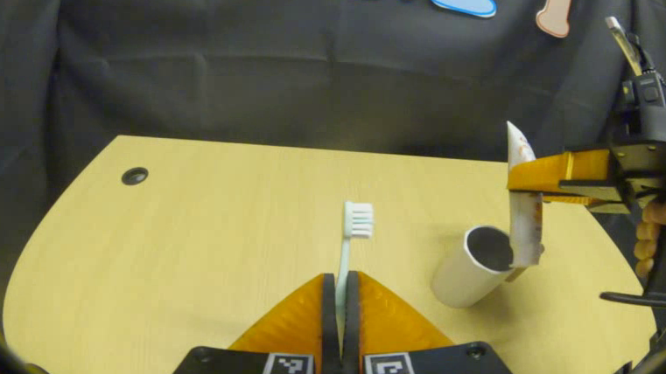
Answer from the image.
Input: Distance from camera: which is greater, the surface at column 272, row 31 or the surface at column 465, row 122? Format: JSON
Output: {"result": "surface at column 465, row 122"}
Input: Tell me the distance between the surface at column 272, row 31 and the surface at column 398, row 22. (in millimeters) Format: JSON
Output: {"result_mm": 313}
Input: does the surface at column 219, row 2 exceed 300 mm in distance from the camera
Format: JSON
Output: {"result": true}
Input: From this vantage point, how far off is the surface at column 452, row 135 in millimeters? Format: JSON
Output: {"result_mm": 721}
